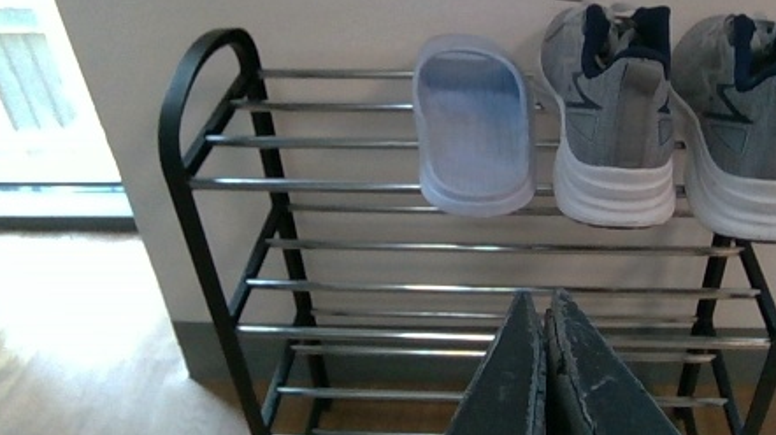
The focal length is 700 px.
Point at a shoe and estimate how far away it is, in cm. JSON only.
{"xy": [745, 78], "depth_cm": 44.2}
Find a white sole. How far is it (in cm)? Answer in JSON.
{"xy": [738, 207], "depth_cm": 43.2}
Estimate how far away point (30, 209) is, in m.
1.360
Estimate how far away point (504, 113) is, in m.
0.555
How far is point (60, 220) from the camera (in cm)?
134.9
